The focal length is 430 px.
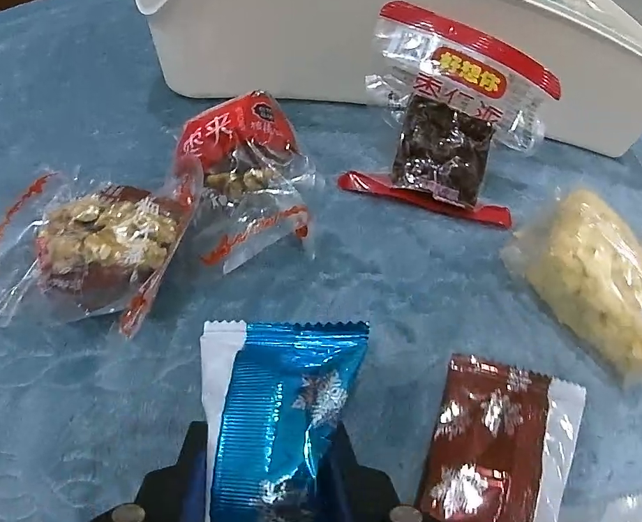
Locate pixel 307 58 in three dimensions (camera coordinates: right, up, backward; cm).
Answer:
(-0.3, 9.5, -18.5)

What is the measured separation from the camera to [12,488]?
94 mm

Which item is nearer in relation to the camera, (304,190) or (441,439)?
(441,439)

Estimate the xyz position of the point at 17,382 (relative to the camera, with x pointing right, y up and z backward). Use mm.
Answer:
(-101, -38, -113)

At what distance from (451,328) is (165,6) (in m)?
0.171

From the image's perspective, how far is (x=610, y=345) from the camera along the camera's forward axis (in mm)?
139

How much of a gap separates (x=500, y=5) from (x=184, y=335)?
0.621 feet

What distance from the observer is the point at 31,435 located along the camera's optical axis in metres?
0.105

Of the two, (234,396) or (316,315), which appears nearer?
(234,396)

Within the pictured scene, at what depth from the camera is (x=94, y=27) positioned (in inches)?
9.92

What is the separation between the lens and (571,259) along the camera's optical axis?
0.465 ft

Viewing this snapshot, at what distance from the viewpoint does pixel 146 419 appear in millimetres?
115

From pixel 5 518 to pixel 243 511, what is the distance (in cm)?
8.1

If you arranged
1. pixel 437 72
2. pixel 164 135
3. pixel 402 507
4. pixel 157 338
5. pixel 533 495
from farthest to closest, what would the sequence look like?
1. pixel 164 135
2. pixel 437 72
3. pixel 157 338
4. pixel 533 495
5. pixel 402 507

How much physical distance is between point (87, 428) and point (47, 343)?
3.5 cm

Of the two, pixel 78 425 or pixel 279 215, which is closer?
pixel 78 425

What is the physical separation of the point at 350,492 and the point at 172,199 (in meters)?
0.103

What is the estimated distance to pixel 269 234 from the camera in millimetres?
149

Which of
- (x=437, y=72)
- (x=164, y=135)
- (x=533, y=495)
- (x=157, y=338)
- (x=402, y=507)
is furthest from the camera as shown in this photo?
(x=164, y=135)

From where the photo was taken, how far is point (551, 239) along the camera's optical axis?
151 mm

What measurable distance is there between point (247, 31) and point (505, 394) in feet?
0.573

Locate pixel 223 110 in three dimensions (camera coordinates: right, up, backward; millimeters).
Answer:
(-36, 59, -156)

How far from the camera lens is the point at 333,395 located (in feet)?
0.355
